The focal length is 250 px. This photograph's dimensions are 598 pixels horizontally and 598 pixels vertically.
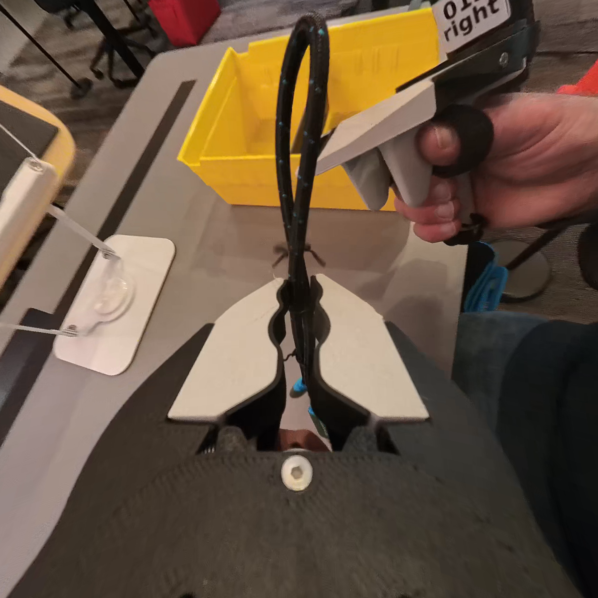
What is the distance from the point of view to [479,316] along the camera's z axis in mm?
331

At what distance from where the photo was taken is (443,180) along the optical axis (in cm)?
16.3

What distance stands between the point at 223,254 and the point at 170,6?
2657 millimetres

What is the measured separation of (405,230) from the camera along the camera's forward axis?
0.320 meters

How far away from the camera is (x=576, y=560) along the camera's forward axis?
179 millimetres

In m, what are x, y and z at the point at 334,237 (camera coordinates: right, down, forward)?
(0.049, -0.085, 0.343)

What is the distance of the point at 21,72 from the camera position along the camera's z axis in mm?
2921

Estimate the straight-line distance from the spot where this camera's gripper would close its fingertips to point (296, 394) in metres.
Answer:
0.191

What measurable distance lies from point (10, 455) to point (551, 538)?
648 millimetres

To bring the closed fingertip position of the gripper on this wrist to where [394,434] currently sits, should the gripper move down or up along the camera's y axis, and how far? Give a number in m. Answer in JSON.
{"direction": "down", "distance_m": 0.042}

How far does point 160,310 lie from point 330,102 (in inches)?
16.68

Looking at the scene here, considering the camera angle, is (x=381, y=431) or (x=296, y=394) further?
(x=296, y=394)

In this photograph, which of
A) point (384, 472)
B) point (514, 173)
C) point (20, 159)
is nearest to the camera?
point (384, 472)

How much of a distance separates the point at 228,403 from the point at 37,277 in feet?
2.143

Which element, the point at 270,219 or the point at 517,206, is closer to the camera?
the point at 517,206

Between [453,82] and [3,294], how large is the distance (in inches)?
89.30

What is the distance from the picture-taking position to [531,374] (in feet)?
0.851

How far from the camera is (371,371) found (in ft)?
0.244

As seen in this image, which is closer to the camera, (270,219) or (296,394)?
(296,394)

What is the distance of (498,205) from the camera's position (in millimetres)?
185

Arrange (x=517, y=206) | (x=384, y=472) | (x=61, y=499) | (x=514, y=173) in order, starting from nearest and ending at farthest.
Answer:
(x=384, y=472) → (x=514, y=173) → (x=517, y=206) → (x=61, y=499)

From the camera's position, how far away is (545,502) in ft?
0.670

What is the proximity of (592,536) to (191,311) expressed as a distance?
0.432 meters

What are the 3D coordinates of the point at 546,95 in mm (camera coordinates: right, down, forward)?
(138, -113, 140)

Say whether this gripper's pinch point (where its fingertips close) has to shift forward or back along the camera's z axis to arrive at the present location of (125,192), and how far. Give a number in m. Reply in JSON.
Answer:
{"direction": "forward", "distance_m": 0.359}

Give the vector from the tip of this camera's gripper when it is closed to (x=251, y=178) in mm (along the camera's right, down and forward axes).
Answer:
(-62, -145, 182)

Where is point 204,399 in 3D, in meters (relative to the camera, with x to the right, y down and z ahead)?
(-0.025, 0.027, 0.067)
